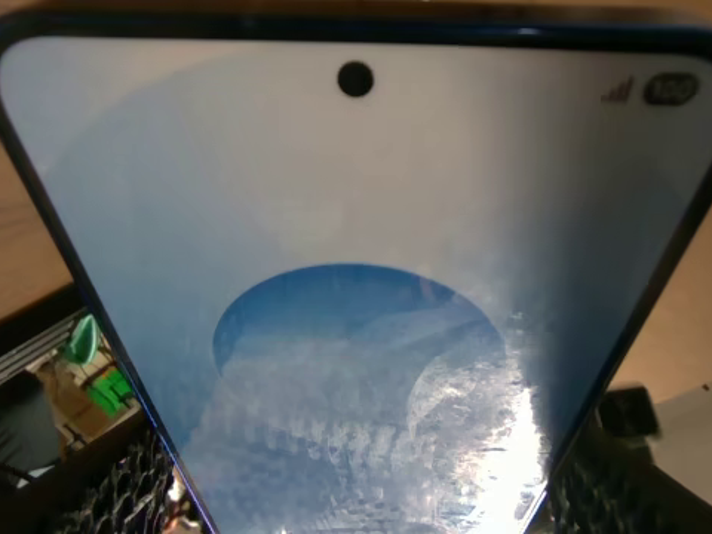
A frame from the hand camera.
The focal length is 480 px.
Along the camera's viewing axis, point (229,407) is 0.080 m out.
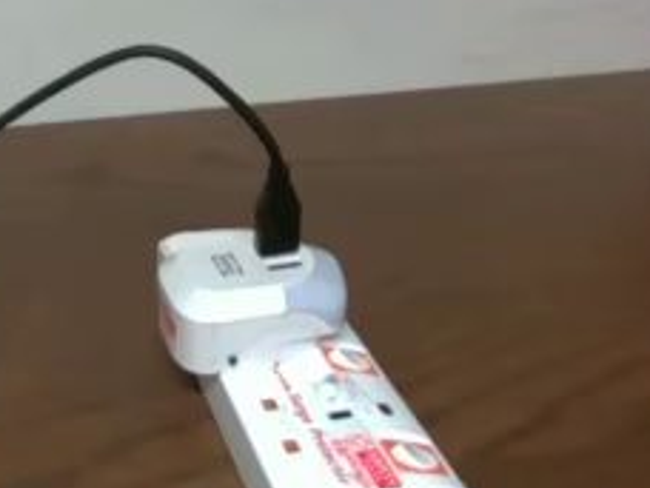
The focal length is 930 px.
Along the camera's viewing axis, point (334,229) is 0.509 m out.
